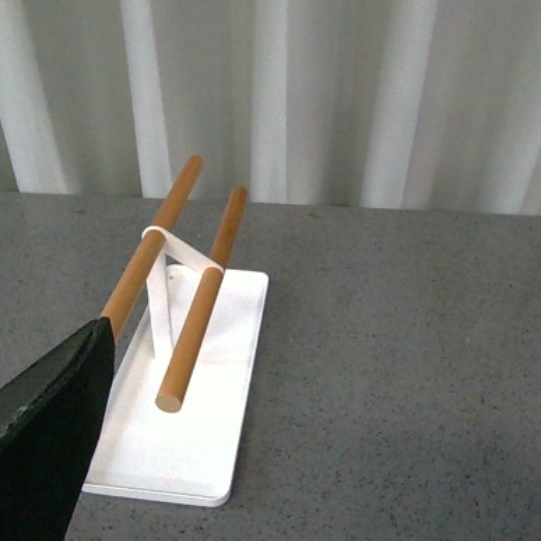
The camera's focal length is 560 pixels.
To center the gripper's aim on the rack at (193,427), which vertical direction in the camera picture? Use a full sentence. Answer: In image space, the end effector points at the rack at (193,427) after moving down.
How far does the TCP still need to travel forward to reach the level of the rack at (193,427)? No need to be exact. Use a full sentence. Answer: Projected onto the approach axis, the distance from the fingertips to the rack at (193,427) comes to 0.21 meters.
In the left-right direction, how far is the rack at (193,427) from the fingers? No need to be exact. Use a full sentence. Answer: To be in line with the rack at (193,427), the fingertips should slide 0.08 meters left.
